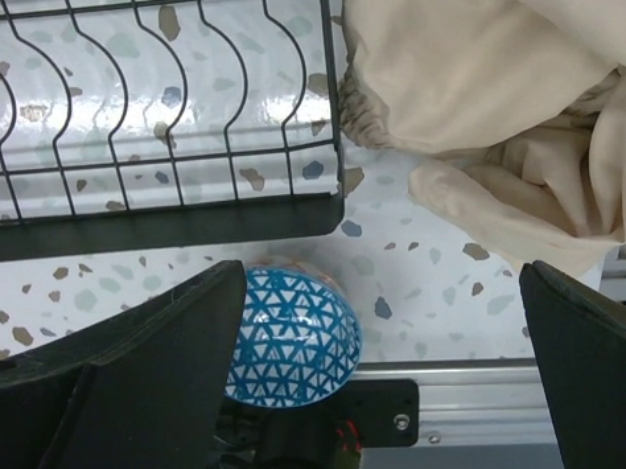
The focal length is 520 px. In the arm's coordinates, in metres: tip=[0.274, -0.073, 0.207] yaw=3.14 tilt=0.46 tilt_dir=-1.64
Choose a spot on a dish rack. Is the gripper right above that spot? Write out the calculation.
Dish rack: pixel (144, 90)
Where the gripper would land: (373, 121)
Error right in the image ≈ -0.143 m
Error up in the image ≈ 0.010 m
Image right, in the arm's axes = (cos(yaw), sin(yaw)) = (cos(3.14), sin(3.14)) = (-1.000, 0.002)
Image up, in the arm's axes = (-sin(yaw), cos(yaw)) = (-0.002, -1.000)
Move = error right · image right + error up · image up = -0.143 · (-1.000, 0.002) + 0.010 · (-0.002, -1.000) = (0.143, -0.010) m
New position = tip + move = (0.274, -0.073) + (0.143, -0.010) = (0.417, -0.083) m
Length of the move = √(0.143² + (-0.010)²) = 0.143 m
Lined up (within 0.02 m)? 0.143 ≥ 0.02, so no
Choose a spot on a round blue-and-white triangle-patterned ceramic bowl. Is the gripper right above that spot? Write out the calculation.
Round blue-and-white triangle-patterned ceramic bowl: pixel (297, 353)
Where the gripper would land: (373, 121)
Error right in the image ≈ -0.059 m
Error up in the image ≈ -0.185 m
Image right, in the arm's axes = (cos(yaw), sin(yaw)) = (cos(3.14), sin(3.14)) = (-1.000, 0.002)
Image up, in the arm's axes = (-sin(yaw), cos(yaw)) = (-0.002, -1.000)
Move = error right · image right + error up · image up = -0.059 · (-1.000, 0.002) + (-0.185) · (-0.002, -1.000) = (0.059, 0.185) m
New position = tip + move = (0.274, -0.073) + (0.059, 0.185) = (0.333, 0.112) m
Length of the move = √(0.059² + 0.185²) = 0.194 m
Lined up (within 0.02 m)? 0.194 ≥ 0.02, so no
